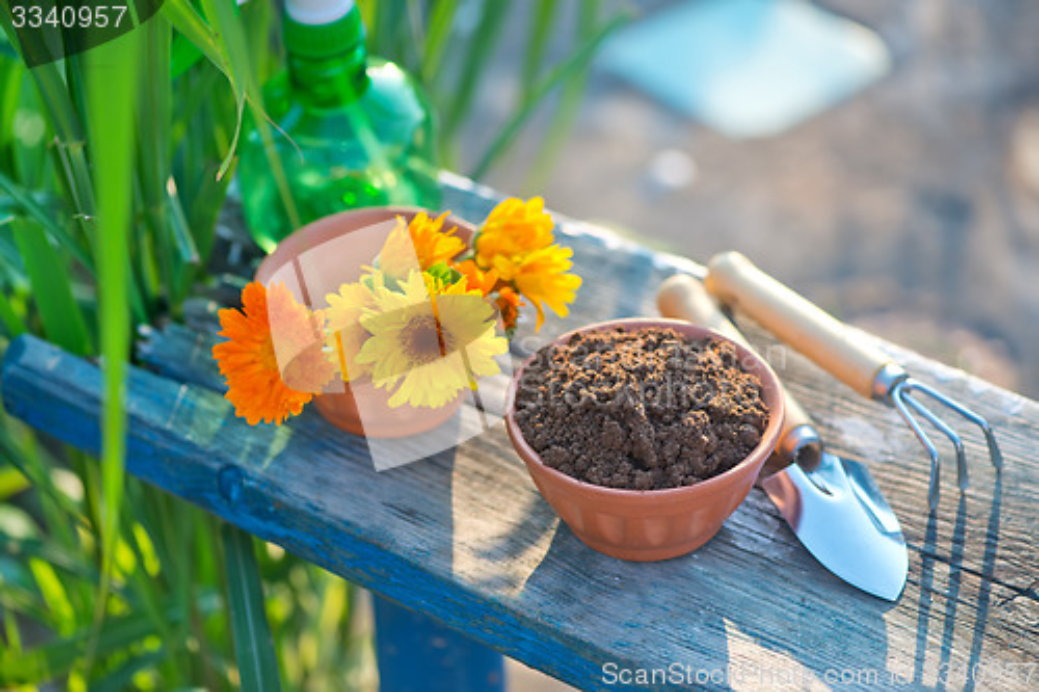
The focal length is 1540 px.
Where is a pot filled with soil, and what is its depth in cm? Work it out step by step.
Pixel: (645, 433)
Opposite edges: (508, 431), (778, 433)
Size in the image = sqrt((778 - 508)**2 + (433 - 431)**2) = 270 px
Actual size ~ 13.5 cm
Depth = focal length * actual size / size in the image = 1540 * 13.5 / 270 = 77.0 cm
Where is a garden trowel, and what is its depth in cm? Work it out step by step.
Pixel: (811, 478)
Opposite edges: (670, 279), (894, 599)
Size in the image = sqrt((894 - 670)**2 + (599 - 279)**2) = 391 px
Actual size ~ 20.5 cm
Depth = focal length * actual size / size in the image = 1540 * 20.5 / 391 = 80.7 cm
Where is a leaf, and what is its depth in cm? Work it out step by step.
Pixel: (113, 256)
Opposite edges: (100, 609), (113, 40)
Size in the image = sqrt((113 - 100)**2 + (609 - 40)**2) = 569 px
Actual size ~ 21.3 cm
Depth = focal length * actual size / size in the image = 1540 * 21.3 / 569 = 57.6 cm
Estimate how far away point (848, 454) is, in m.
0.855
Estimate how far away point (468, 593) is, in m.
0.783
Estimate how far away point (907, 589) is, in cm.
78.0
